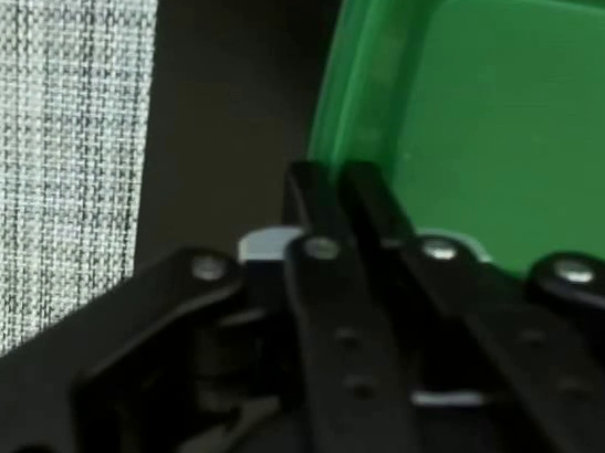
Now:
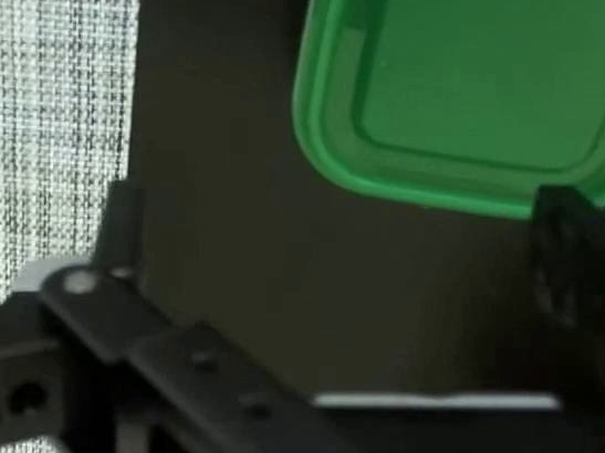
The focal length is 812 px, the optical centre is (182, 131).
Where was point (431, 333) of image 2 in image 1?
hidden
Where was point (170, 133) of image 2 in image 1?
[181, 212]
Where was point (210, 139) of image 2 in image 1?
[223, 219]
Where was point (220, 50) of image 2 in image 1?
[236, 127]
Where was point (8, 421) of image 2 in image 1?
on the gripper
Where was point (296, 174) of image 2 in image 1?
hidden
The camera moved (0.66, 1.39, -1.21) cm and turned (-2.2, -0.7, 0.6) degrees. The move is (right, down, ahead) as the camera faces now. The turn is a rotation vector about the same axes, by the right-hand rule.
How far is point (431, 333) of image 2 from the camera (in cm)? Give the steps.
Same point in image 1: hidden, so can't triangulate
Estimated depth ≈ 27.0 cm
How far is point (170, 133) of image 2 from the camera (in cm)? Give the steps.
Same point in image 1: (181, 212)
Lens distortion: small
Corrected for the turn = (181, 212) rotated by (2.2, 0.7, -0.6) degrees = (192, 181)
Disparity in y = 181 − 133 = 48 px
Pixels from centre = 181 − 131 = 50 px
Depth = (focal length × move down − pixels from centre × move ahead) ÷ disparity = (812 × 1.39 − 50 × (-1.21)) ÷ 48 = (1128.68 − (-60.5)) ÷ 48 = 1189.18 ÷ 48 = 24.8 cm
